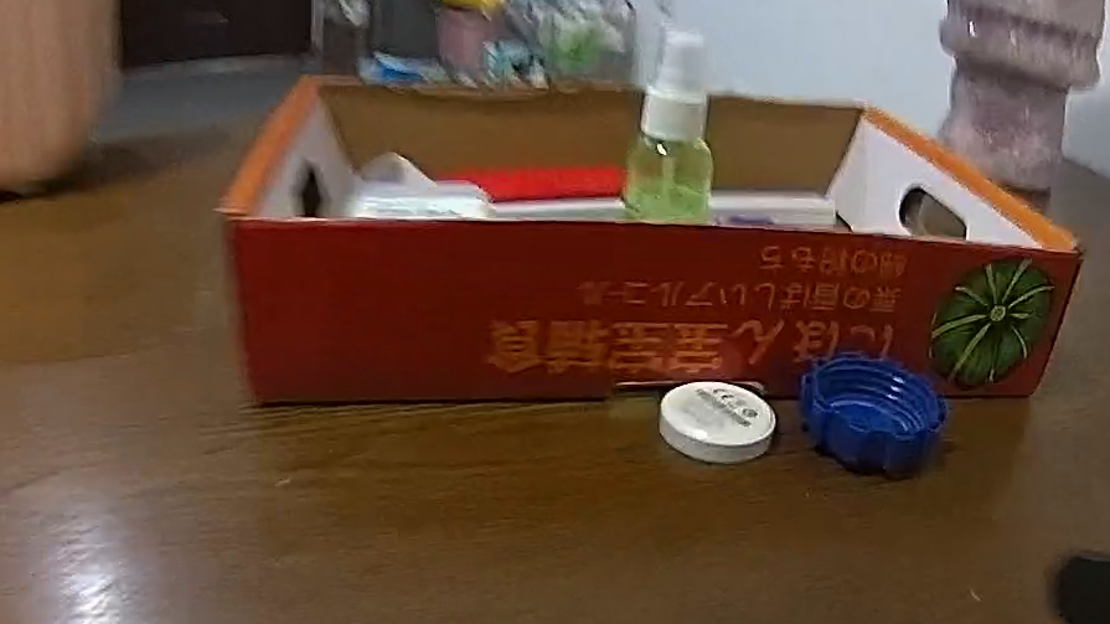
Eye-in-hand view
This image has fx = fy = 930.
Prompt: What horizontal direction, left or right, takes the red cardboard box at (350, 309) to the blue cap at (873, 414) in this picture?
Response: right

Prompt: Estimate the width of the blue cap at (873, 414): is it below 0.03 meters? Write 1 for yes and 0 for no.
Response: 0

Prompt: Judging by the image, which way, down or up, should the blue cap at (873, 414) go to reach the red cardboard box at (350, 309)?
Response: up

